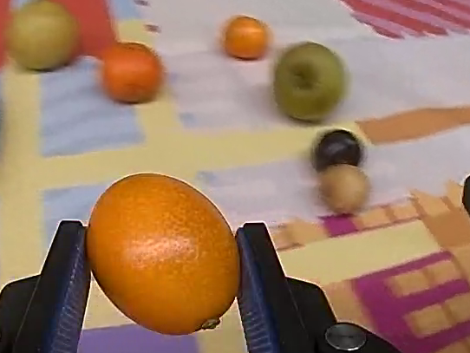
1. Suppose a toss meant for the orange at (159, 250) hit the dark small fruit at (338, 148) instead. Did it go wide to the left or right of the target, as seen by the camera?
right
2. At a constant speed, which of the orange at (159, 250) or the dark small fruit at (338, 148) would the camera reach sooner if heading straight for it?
the orange
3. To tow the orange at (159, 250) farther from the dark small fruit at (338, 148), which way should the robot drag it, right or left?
left
